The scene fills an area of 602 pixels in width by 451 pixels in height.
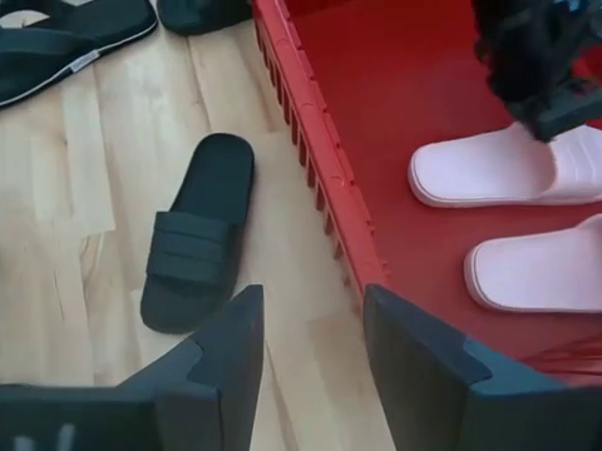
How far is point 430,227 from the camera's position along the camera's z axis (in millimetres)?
479

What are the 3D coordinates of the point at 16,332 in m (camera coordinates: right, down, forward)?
(-0.308, 0.116, 0.422)

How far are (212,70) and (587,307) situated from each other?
1.717ft

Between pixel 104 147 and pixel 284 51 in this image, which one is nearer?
pixel 284 51

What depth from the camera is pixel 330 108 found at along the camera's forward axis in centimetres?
53.1

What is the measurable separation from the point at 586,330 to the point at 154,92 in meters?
0.582

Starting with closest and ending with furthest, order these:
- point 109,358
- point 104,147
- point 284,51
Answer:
point 284,51, point 109,358, point 104,147

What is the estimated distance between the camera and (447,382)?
6.5 centimetres

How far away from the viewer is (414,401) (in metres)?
0.077

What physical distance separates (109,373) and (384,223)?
0.342m

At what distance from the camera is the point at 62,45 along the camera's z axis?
51.0 cm

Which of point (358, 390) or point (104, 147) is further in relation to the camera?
point (104, 147)

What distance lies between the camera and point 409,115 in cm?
53.1

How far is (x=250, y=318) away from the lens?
0.271 feet

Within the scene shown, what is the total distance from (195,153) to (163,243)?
124mm

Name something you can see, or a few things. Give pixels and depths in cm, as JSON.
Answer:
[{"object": "bin floor", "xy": [453, 227], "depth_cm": 47.9}]

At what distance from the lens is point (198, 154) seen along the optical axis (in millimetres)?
472

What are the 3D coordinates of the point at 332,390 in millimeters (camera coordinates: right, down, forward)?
(32, 170, 419)
